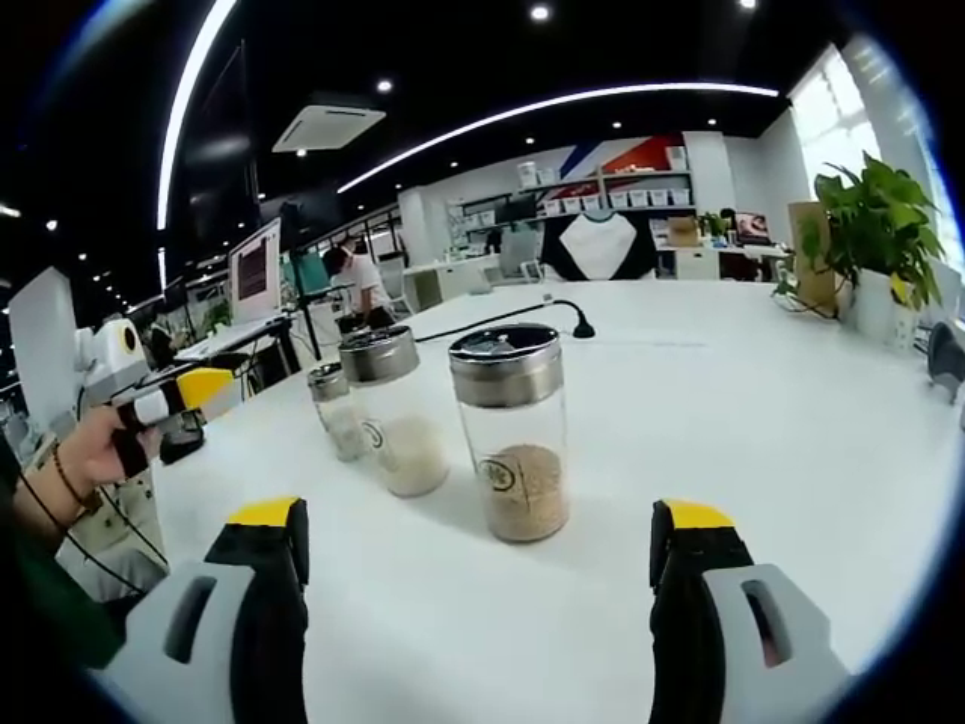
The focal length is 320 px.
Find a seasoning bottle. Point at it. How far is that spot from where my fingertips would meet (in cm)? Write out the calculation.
Where the fingertips would meet: at (505, 492), depth ≈ 12.8 cm
Seasoning bottle: at (507, 368), depth ≈ 13.3 cm
Ahead = object depth - fingertip depth = 13.3 - 12.8 = 0.5 cm
Right of the fingertips ≈ 0.1 cm
Down from the fingertips ≈ -5.3 cm
Total distance = sqrt(ahead^2 + right^2 + down^2) = sqrt(0.5^2 + 0.1^2 + (-5.3)^2) = 5.3 cm
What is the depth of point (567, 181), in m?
4.364
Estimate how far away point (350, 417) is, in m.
0.270
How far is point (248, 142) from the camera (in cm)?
190.9
